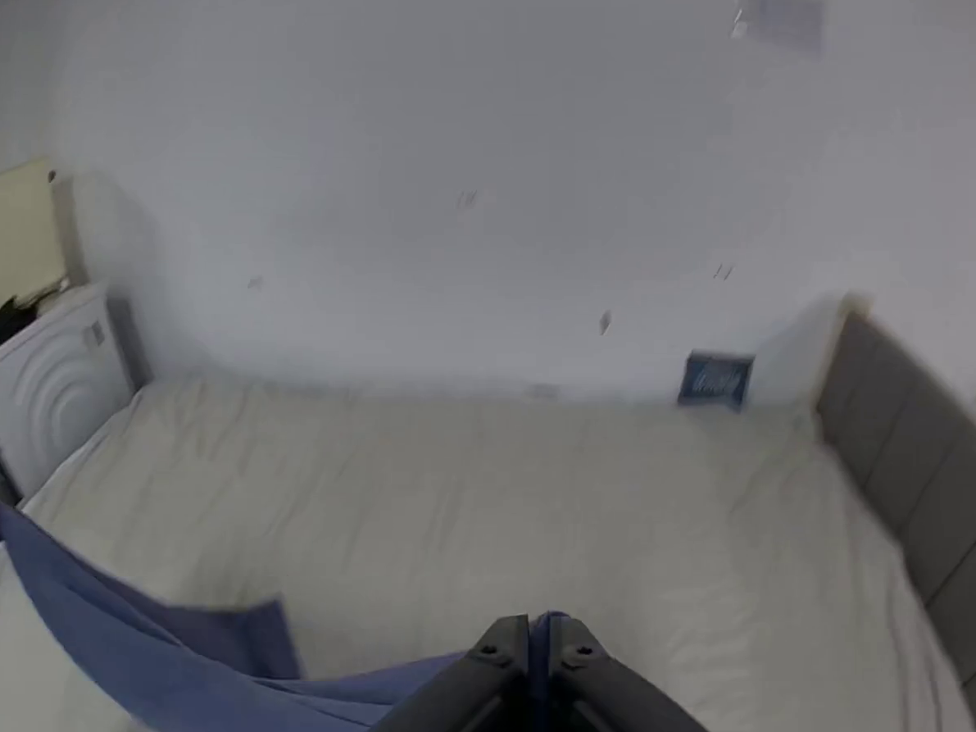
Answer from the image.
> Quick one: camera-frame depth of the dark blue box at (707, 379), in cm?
117 centimetres
